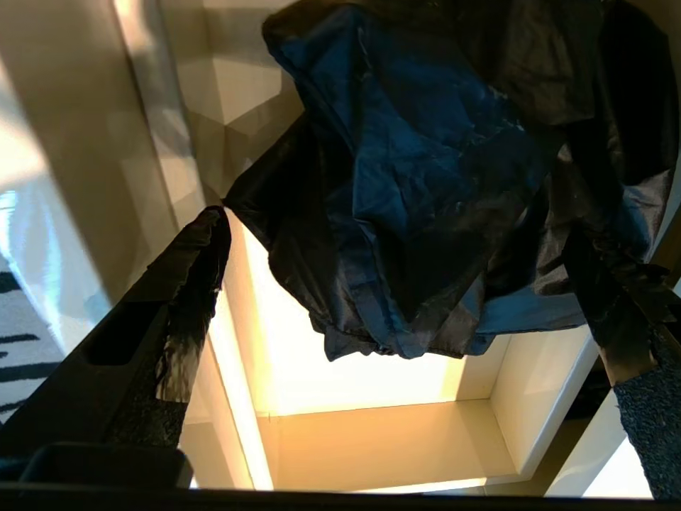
Q1. How far away from the viewer does point (551,430) sit?
A1. 30.0 centimetres

Q2. How far is point (556,299) from where the picture was taken?
A2. 17.6 centimetres

Q3. Please compute the straight-line distance between point (551,430) and point (327,475).
A3. 15.8 centimetres

Q4. closest to cam between point (286,363) and point (33,138)?
A4. point (33,138)

